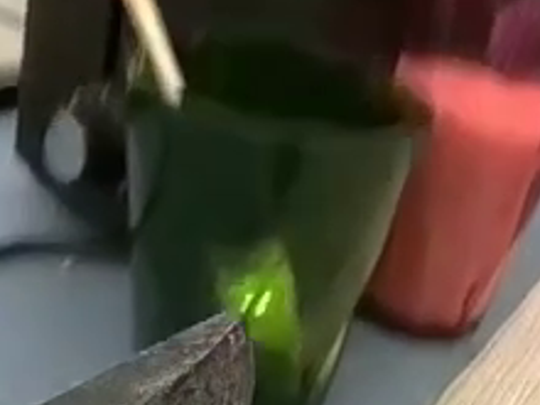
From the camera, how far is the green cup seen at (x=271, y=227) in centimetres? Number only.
21.6

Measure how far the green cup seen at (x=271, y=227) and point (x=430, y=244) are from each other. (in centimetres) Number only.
10.2

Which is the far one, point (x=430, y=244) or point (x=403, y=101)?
point (x=430, y=244)

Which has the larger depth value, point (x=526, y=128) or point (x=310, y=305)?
point (x=526, y=128)

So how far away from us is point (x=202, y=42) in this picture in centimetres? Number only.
26.7

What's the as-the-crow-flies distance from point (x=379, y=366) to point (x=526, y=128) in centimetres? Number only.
10.7

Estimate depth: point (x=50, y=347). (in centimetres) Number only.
29.1

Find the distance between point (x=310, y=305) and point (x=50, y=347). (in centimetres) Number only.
10.4

